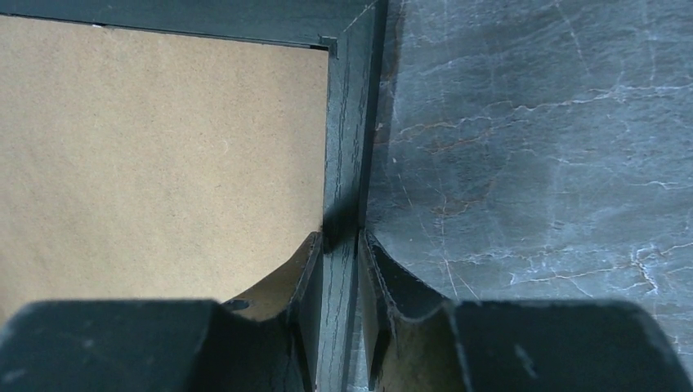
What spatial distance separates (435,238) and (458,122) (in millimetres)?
50

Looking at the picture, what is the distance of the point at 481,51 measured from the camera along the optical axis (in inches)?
4.43

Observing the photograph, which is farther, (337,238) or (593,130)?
(337,238)

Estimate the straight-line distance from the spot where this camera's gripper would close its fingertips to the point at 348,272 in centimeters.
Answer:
2.5

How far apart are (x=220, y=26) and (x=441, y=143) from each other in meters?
0.09

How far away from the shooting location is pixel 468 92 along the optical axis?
0.12 metres

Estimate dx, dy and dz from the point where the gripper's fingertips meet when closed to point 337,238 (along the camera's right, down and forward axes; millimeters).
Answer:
(-2, 1, 7)

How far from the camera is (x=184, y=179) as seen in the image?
161 millimetres

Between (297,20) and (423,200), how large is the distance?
81 millimetres

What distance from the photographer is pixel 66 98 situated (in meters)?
0.16

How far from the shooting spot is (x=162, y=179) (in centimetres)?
16.5

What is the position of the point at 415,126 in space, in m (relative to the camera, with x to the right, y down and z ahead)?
(0.026, -0.026, 0.130)

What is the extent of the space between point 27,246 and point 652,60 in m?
0.33

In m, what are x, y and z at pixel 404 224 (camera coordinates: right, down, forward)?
(0.026, 0.012, 0.151)

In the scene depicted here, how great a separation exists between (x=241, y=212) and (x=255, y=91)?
0.185ft

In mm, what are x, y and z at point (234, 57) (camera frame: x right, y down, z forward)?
(-40, -51, 129)

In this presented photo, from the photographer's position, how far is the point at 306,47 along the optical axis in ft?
0.40

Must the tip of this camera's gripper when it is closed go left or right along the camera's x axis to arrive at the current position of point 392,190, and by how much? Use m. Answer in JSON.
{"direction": "right", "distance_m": 0.021}

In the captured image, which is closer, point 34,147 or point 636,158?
point 636,158

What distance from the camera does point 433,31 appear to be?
0.373ft

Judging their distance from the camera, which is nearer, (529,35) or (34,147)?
(529,35)

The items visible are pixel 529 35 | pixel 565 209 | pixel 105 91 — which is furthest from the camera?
pixel 105 91

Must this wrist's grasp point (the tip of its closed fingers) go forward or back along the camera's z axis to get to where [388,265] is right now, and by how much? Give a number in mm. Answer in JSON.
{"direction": "back", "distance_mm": 48}

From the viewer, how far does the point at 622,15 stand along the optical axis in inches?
3.88

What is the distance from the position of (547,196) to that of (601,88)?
0.04m

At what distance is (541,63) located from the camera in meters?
0.11

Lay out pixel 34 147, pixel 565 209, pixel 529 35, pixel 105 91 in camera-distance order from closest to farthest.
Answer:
pixel 529 35
pixel 565 209
pixel 105 91
pixel 34 147
